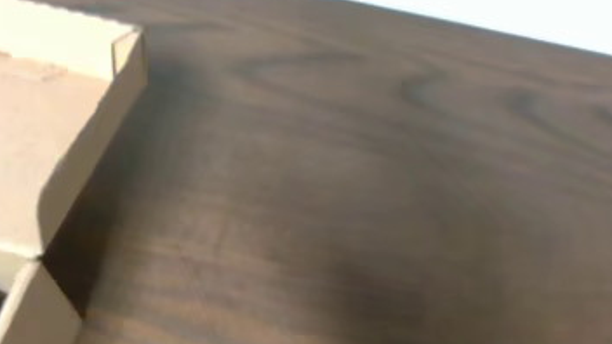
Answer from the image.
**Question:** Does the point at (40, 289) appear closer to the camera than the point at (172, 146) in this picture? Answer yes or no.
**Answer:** yes

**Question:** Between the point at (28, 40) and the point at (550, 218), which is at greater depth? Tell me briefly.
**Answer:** The point at (550, 218) is further away.

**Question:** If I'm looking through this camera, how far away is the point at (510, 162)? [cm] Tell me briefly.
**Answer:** Estimated at 43.9 cm.

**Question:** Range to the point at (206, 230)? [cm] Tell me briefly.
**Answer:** The point at (206, 230) sits about 37.6 cm away.

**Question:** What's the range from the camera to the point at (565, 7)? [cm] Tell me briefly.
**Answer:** Roughly 48.1 cm.

